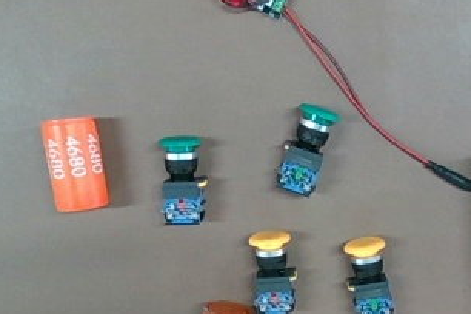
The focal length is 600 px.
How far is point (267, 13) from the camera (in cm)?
52.9
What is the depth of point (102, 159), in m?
0.54
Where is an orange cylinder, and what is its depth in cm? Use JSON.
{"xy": [73, 151], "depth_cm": 51.6}
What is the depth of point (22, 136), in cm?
55.3
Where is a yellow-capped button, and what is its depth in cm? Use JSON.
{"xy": [364, 245], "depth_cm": 55.6}
